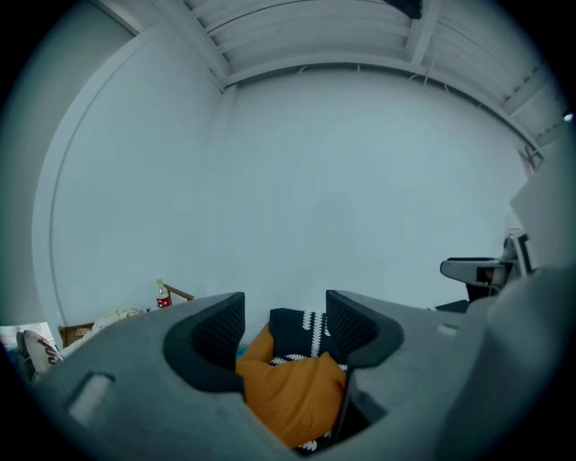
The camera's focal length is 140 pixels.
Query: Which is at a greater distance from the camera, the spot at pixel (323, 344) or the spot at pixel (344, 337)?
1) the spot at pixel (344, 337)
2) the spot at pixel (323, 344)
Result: 2) the spot at pixel (323, 344)
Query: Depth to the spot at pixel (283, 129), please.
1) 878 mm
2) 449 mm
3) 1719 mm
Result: 1) 878 mm
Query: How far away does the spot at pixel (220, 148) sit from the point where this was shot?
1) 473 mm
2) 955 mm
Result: 2) 955 mm
